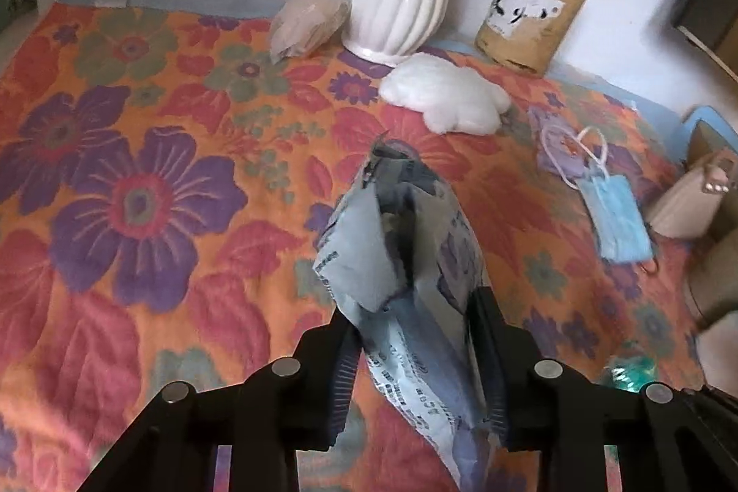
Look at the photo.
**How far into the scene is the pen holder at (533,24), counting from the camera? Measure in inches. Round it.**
That's 14 in.

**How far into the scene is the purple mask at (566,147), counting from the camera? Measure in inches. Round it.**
That's 12 in.

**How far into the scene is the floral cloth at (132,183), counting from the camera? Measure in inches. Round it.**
That's 6 in.

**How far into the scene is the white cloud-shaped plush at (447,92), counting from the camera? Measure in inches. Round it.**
That's 10 in.

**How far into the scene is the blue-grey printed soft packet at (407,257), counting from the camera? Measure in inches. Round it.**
That's 4 in.

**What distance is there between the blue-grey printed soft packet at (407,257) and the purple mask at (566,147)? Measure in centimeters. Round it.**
24 cm or so.

